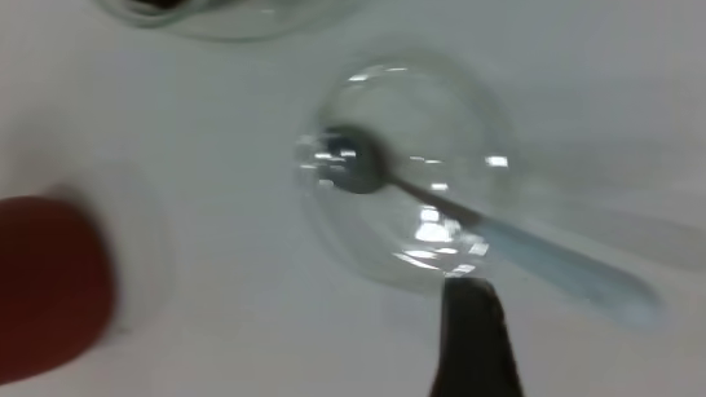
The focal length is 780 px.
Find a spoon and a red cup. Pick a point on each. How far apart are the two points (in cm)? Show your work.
Spoon: pixel (354, 158), depth ~ 30.7 cm
Red cup: pixel (21, 279), depth ~ 38.2 cm
Difference across the image ~ 17.0 cm
Depth difference = 38.2 - 30.7 = 7.5 cm
Straight-line distance = sqrt(difference across the image**2 + depth difference**2) = sqrt(17.0**2 + 7.5**2) = 18.6 cm
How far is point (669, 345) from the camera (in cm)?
24.8
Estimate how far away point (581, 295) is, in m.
0.26
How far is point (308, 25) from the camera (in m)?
0.32
